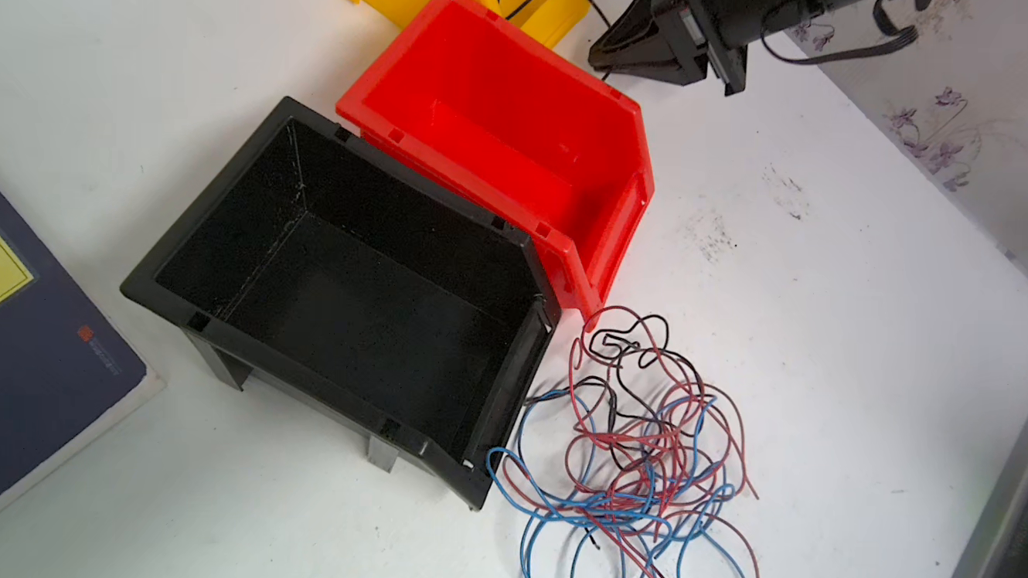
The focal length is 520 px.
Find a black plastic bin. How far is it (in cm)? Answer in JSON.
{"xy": [335, 279], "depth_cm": 31.3}
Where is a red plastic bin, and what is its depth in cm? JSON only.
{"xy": [469, 102], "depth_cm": 36.4}
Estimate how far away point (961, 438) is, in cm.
39.8
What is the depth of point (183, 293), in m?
0.24
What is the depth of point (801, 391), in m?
0.38
